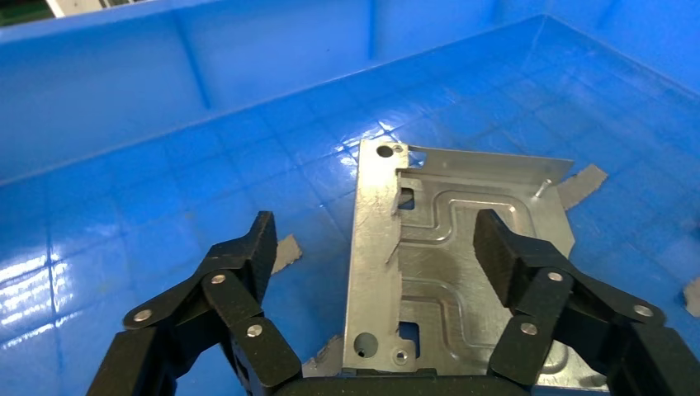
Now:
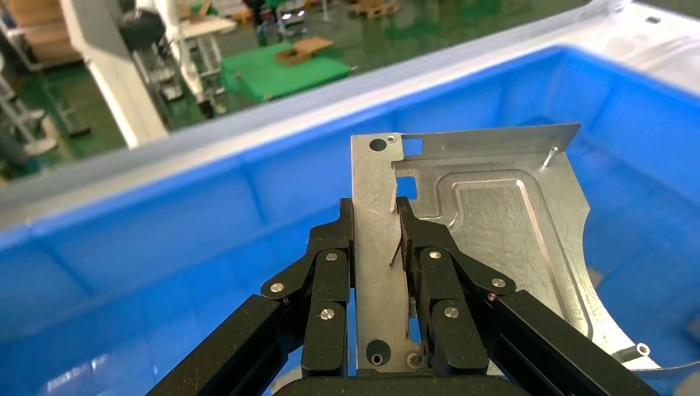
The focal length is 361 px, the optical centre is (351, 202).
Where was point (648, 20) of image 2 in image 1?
out of view
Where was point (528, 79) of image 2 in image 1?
out of view
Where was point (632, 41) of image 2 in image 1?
out of view
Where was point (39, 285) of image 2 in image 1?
out of view
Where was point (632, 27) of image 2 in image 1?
out of view
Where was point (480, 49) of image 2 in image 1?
out of view
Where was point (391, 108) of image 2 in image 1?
out of view
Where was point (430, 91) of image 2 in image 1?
out of view
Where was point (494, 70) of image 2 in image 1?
out of view
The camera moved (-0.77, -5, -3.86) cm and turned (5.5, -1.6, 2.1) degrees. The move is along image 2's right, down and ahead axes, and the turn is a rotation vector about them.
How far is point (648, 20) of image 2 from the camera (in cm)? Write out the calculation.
In image 1: out of view, so can't triangulate
Depth ≈ 48.5 cm
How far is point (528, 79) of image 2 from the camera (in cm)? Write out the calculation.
In image 1: out of view, so can't triangulate
Depth ≈ 31.9 cm
